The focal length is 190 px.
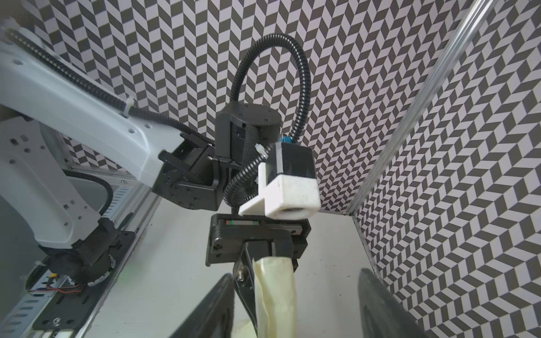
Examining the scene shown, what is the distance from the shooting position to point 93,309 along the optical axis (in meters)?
0.38

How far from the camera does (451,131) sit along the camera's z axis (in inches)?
19.15

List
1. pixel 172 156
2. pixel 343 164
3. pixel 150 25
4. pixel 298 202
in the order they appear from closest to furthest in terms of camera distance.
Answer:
pixel 298 202 < pixel 172 156 < pixel 150 25 < pixel 343 164

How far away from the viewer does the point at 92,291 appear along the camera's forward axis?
396 mm

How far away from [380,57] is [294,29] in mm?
238

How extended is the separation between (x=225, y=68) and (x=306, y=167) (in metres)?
0.48

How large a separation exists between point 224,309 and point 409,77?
0.67 meters

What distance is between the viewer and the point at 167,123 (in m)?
0.24

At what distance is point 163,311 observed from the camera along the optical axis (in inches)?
16.14

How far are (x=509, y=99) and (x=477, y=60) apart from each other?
130 mm

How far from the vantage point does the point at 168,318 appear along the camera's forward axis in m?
0.40

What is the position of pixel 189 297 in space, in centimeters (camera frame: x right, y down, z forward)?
(-23.1, 26.4, 44.0)

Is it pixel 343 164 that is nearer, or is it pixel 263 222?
pixel 263 222

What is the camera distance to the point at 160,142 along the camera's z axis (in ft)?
0.72

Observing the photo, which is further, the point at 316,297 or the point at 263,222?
the point at 316,297

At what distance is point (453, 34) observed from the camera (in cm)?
48.1

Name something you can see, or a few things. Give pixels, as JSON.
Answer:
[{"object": "bag handle", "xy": [275, 292]}]

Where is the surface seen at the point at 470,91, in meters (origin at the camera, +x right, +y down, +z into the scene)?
(0.438, -0.198, 0.455)
